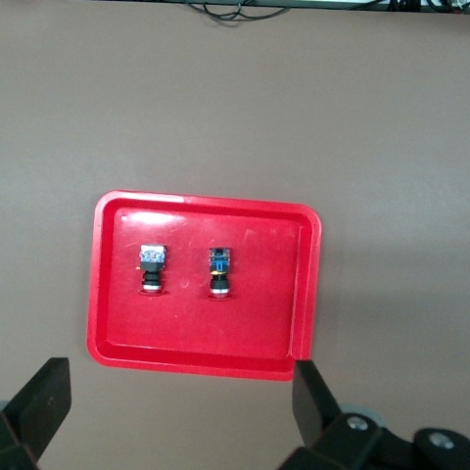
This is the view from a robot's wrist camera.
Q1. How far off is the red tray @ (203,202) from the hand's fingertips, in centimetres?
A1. Looks like 41.0cm.

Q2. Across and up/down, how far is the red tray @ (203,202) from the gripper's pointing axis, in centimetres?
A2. The gripper should go 0.6cm to the right and 8.2cm up.

